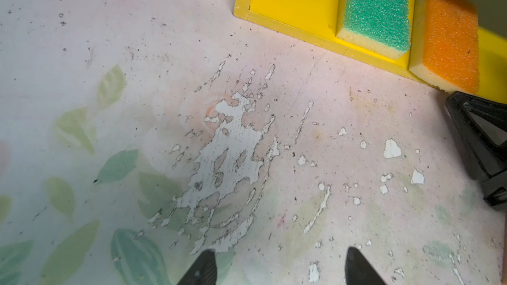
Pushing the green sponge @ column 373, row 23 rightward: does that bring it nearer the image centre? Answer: no
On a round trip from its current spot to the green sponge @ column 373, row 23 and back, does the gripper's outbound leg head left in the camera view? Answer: no
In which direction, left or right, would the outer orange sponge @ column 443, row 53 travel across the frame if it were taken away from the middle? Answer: right
